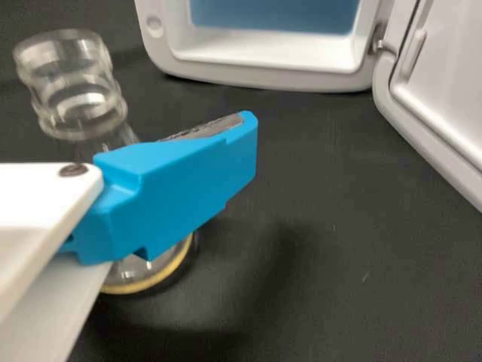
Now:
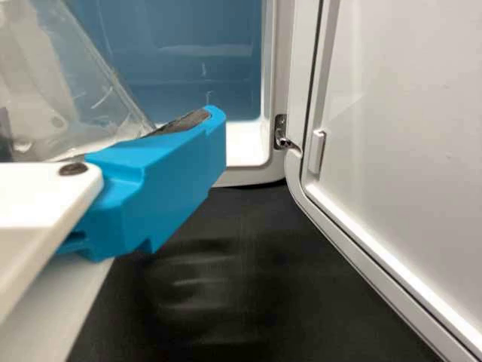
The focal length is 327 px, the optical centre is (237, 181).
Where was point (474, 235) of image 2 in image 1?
out of view
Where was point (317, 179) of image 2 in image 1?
[407, 81]
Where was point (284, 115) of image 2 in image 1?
[384, 23]
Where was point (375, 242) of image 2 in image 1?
[453, 129]
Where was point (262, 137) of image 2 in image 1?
[353, 50]
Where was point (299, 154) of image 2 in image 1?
[393, 60]
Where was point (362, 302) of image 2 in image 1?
[430, 179]
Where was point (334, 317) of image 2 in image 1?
[405, 184]
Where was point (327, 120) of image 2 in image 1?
[430, 23]
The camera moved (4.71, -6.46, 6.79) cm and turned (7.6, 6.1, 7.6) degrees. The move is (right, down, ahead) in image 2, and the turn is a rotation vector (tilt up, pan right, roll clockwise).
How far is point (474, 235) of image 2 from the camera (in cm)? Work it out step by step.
In image 1: out of view, so can't triangulate
Depth ≈ 15.2 cm
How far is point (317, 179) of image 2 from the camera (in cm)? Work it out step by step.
In image 1: (407, 81)
Lens distortion: small
Without the rotation = (407, 81) rotated by (-7.6, -6.1, -7.6) degrees = (350, 113)
Shift in y = 113 − 179 = -66 px
Pixels from centre = 113 − 181 = -68 px
Depth = (focal length × move down − pixels from centre × move ahead) ÷ shift = (327 × (-6.46) − (-68) × 6.79) ÷ (-66) = (-2112.42 − (-461.72)) ÷ (-66) = -1650.7 ÷ (-66) = 25.0 cm
